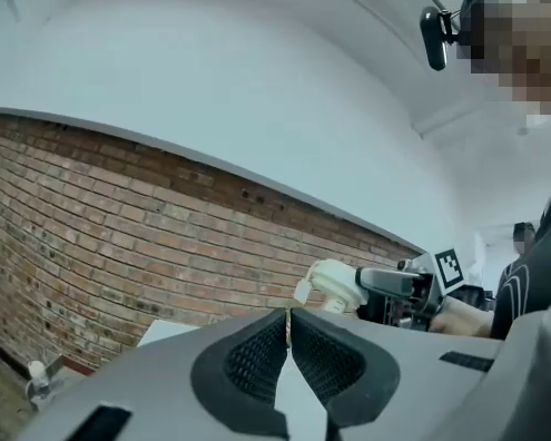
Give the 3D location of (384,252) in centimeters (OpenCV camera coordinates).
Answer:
(81.3, 23.3, 110.1)

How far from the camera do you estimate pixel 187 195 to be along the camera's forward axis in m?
0.67

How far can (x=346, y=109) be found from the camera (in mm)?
951

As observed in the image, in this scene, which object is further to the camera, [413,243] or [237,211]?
[413,243]

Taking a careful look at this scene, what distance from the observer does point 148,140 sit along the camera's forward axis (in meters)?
0.55

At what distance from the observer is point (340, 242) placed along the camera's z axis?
945 mm

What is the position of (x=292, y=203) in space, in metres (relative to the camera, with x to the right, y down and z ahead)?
(0.085, -0.089, 0.855)

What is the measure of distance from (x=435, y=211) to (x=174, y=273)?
7.371ft

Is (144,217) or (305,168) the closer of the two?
(144,217)

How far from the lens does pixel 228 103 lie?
0.65m

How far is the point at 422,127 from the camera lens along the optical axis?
135.9 cm

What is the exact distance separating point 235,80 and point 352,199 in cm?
84.0

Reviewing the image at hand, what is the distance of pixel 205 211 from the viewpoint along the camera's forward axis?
69.4 centimetres

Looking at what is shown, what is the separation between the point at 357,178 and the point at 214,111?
2.624 ft

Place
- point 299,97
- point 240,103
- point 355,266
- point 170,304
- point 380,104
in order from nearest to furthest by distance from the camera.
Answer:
point 170,304
point 240,103
point 299,97
point 355,266
point 380,104

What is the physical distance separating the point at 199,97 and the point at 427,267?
898 mm

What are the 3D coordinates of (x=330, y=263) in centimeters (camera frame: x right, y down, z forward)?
(6.9, 5.4, 20.3)

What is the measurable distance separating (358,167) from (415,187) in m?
0.79

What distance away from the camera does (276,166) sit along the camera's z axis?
2.279ft

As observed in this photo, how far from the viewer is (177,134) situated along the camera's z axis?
1.815 feet

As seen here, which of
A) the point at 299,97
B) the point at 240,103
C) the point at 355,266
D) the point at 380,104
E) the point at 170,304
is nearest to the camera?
the point at 170,304

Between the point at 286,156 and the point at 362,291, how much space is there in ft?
2.16
